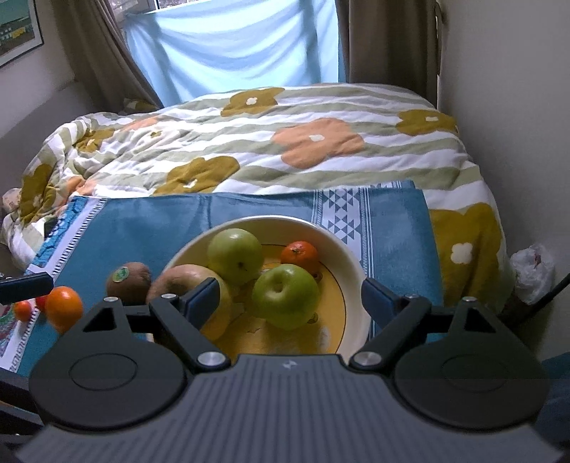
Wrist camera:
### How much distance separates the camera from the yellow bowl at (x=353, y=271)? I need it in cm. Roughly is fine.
approx. 23 cm

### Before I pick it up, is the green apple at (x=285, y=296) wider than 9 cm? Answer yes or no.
no

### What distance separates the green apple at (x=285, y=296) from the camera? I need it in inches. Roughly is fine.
approx. 8 in

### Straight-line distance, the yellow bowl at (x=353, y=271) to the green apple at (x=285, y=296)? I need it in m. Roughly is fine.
approx. 0.07 m

